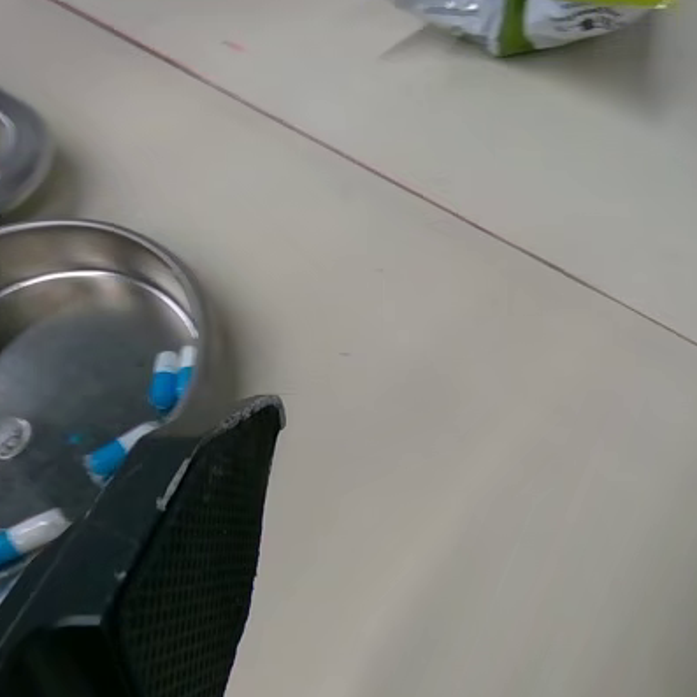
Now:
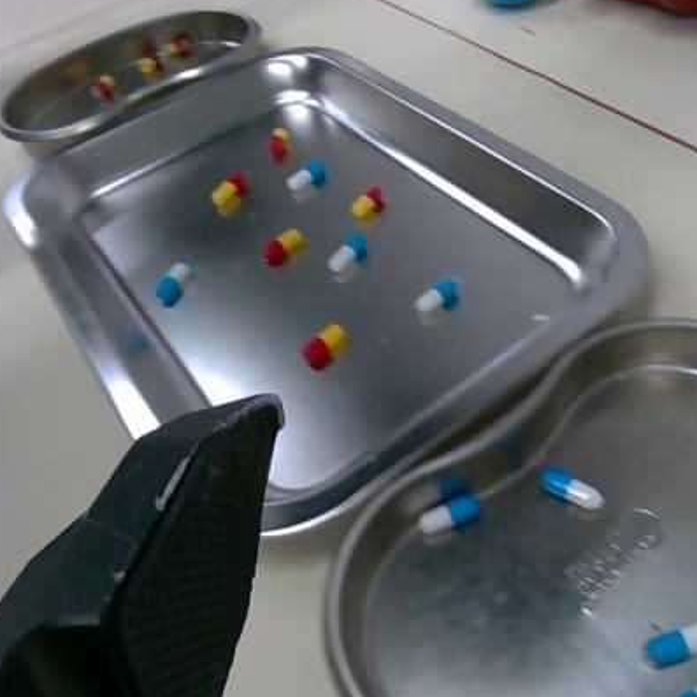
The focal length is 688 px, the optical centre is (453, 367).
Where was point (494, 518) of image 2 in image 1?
out of view
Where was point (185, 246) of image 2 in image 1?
out of view
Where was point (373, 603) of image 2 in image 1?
out of view
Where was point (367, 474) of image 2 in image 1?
out of view
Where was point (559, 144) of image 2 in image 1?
[11, 48]
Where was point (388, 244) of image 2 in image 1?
out of view
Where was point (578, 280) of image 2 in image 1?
out of view
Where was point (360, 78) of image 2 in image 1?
out of view
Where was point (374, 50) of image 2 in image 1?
out of view
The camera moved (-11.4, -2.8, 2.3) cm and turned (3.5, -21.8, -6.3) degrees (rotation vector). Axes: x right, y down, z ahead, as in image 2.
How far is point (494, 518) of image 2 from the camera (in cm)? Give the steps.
Match in image 1: out of view, so can't triangulate
Estimated depth ≈ 22.7 cm
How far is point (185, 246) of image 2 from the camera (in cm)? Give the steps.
Match in image 1: out of view, so can't triangulate
Estimated depth ≈ 35.4 cm
